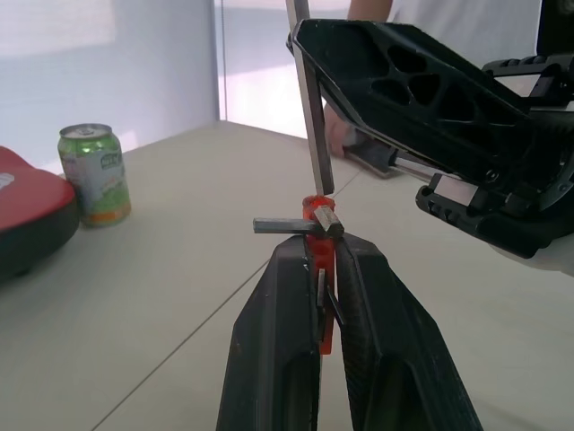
- Estimate depth: the point at x=12, y=162.
- Maybe 16.5 in.
- Could you tell me how far apart the point at x=543, y=199 and the holder at x=319, y=208 really are?
- Roughly 2.5 in.
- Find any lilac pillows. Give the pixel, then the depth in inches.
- I don't see any lilac pillows in this image.
- When you look at this photo, can you tell me which of the two, the point at x=300, y=299 or the point at x=118, y=194, is positioned farther away from the camera that took it?
- The point at x=118, y=194.
